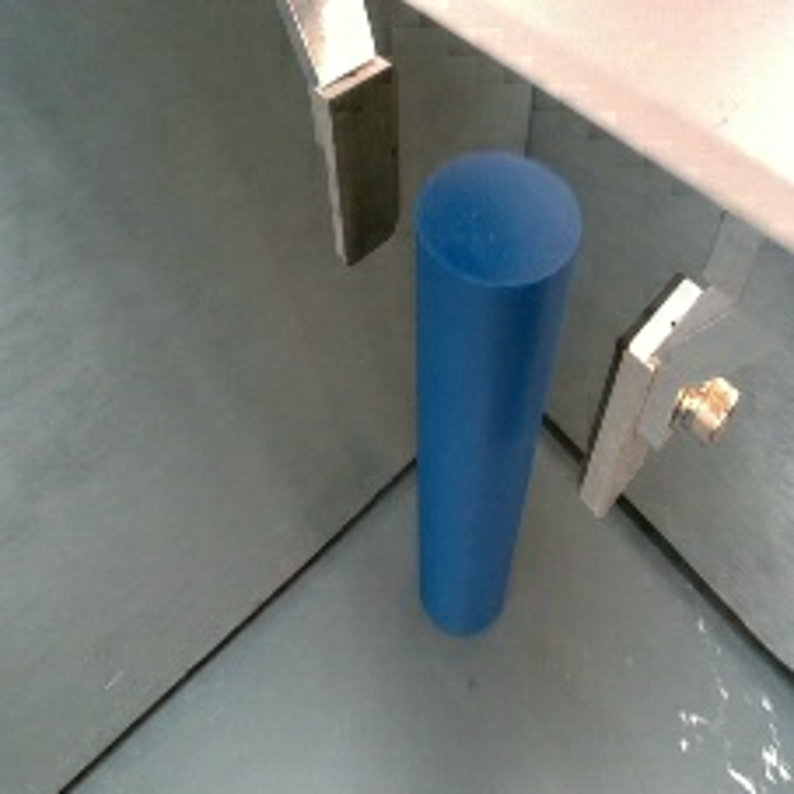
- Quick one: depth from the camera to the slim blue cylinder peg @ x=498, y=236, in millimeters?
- It's 129 mm away.
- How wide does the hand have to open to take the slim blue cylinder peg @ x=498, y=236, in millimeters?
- About 36 mm across.
